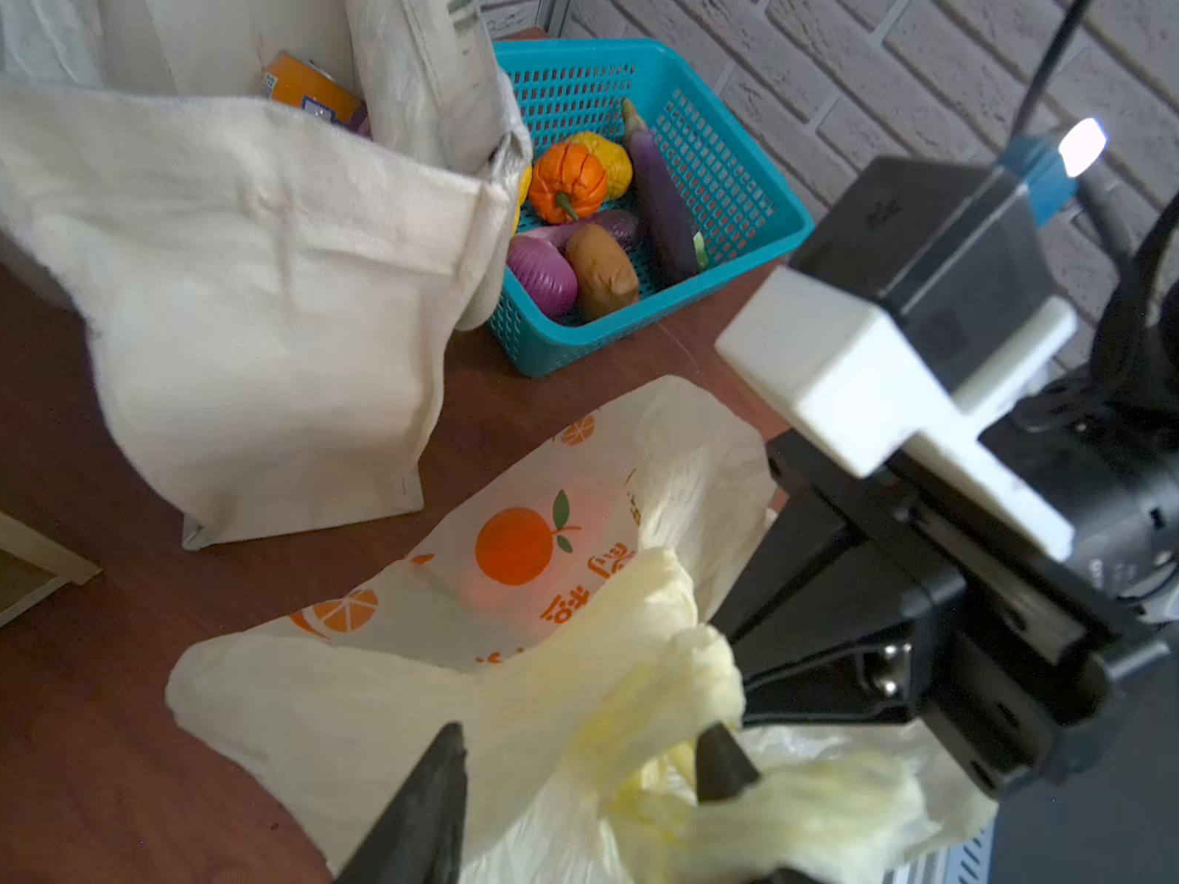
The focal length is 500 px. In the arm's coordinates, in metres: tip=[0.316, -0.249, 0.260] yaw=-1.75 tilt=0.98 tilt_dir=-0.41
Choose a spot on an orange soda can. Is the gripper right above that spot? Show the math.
Orange soda can: at (303, 89)
Spot straight below the gripper: (451, 743)
Error right in the image ≈ -0.142 m
Error up in the image ≈ 0.346 m
Image right, in the arm's axes = (cos(yaw), sin(yaw)) = (cos(-1.75), sin(-1.75)) = (-0.178, -0.984)
Image up, in the arm's axes = (-sin(yaw), cos(yaw)) = (0.984, -0.178)
Move = error right · image right + error up · image up = -0.142 · (-0.178, -0.984) + 0.346 · (0.984, -0.178) = (0.366, 0.078) m
Goal = tip + move = (0.316, -0.249) + (0.366, 0.078) = (0.682, -0.171) m
Distance to move = √(0.366² + 0.078²) = 0.374 m
Lined up (within 0.02 m)? 0.374 ≥ 0.02, so no
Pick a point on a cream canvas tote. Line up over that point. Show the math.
Cream canvas tote: at (256, 306)
Spot straight below the gripper: (451, 743)
Error right in the image ≈ -0.100 m
Error up in the image ≈ 0.129 m
Image right, in the arm's axes = (cos(yaw), sin(yaw)) = (cos(-1.75), sin(-1.75)) = (-0.178, -0.984)
Image up, in the arm's axes = (-sin(yaw), cos(yaw)) = (0.984, -0.178)
Move = error right · image right + error up · image up = -0.100 · (-0.178, -0.984) + 0.129 · (0.984, -0.178) = (0.145, 0.075) m
Goal = tip + move = (0.316, -0.249) + (0.145, 0.075) = (0.461, -0.174) m
Distance to move = √(0.145² + 0.075²) = 0.163 m
Lined up before the move (within 0.02 m)? 0.163 ≥ 0.02, so no
